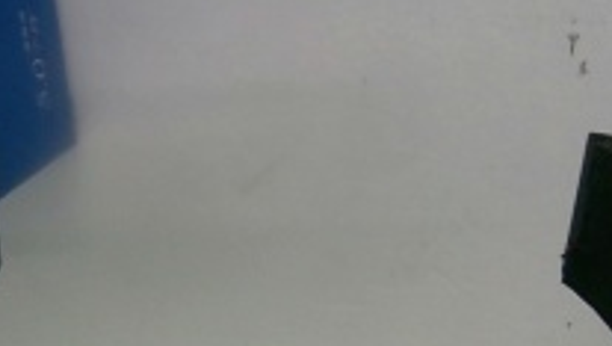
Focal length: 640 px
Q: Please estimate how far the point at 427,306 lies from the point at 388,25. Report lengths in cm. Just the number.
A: 11.0
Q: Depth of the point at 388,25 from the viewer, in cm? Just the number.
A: 23.2
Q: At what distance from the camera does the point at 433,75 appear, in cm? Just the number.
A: 23.8
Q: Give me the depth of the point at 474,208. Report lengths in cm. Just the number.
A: 25.4
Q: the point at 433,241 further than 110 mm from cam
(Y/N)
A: Y
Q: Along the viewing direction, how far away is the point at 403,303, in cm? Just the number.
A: 26.3
